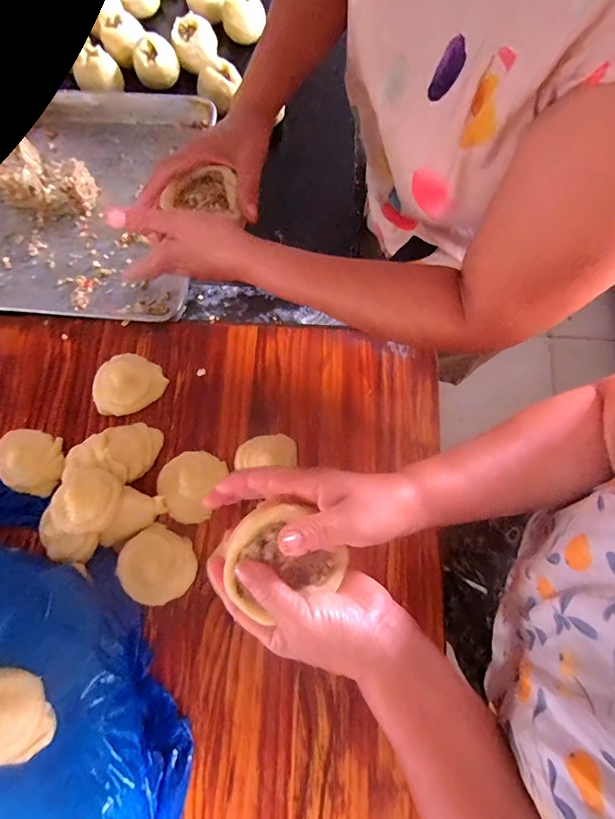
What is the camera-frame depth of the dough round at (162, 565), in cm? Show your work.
Opposite edges: (156, 522), (156, 606)
Physical span parallel to the image plane ≈ 10.2 cm
Apparent span = 606 − 522 = 84 px
Focal length ≈ 400 px
Distance from the camera = focal length × physical span / apparent span = 400 × 10.2 / 84 = 48.6 cm
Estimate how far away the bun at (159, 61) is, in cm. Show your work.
Opposite edges: (155, 32), (155, 90)
Physical span parallel to the image plane ≈ 10.2 cm
Apparent span = 90 − 32 = 58 px
Distance from the camera = focal length × physical span / apparent span = 400 × 10.2 / 58 = 70.3 cm
